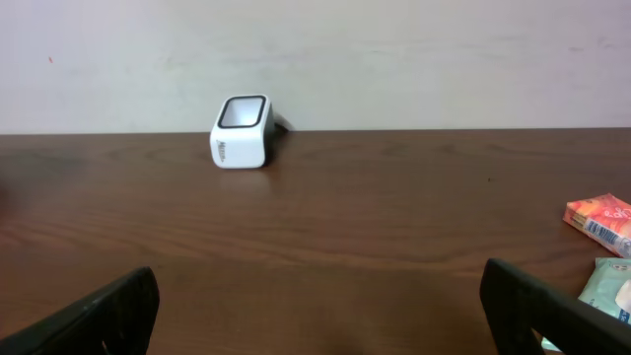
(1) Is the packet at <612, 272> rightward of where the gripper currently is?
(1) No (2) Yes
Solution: (2)
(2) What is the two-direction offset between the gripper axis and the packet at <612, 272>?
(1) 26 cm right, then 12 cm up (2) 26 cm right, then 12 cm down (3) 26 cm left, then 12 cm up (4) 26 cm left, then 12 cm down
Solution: (2)
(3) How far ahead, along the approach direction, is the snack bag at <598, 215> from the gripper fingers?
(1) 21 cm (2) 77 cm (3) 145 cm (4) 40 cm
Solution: (1)
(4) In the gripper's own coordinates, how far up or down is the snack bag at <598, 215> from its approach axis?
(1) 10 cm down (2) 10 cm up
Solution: (1)
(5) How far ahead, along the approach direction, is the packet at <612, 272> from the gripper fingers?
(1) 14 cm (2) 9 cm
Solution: (1)
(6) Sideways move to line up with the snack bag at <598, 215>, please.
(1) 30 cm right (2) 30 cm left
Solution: (1)
